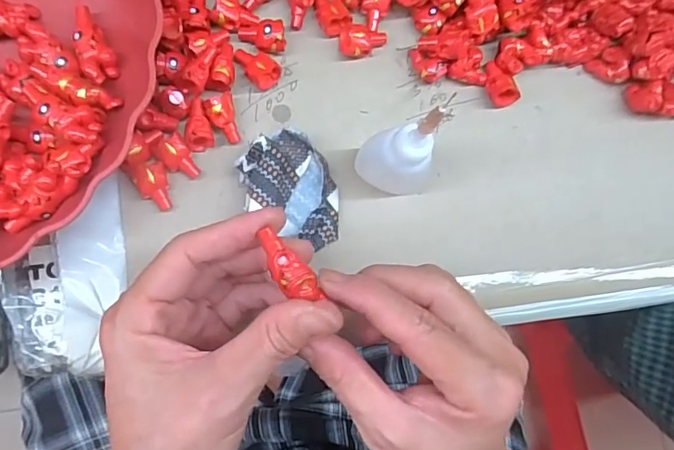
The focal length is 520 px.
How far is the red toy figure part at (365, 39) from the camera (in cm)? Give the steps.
Opposite edges: (338, 41), (386, 41)
True span: about 2.7 cm
Apparent span = 386 - 338 = 48 px
Depth = focal length * true span / apparent span = 520 * 2.7 / 48 = 29.2 cm
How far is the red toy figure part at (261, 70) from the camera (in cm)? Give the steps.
Opposite edges: (238, 48), (275, 85)
True span: about 2.8 cm
Apparent span = sqrt((275 - 238)^2 + (85 - 48)^2) = 52 px
Depth = focal length * true span / apparent span = 520 * 2.8 / 52 = 28.0 cm
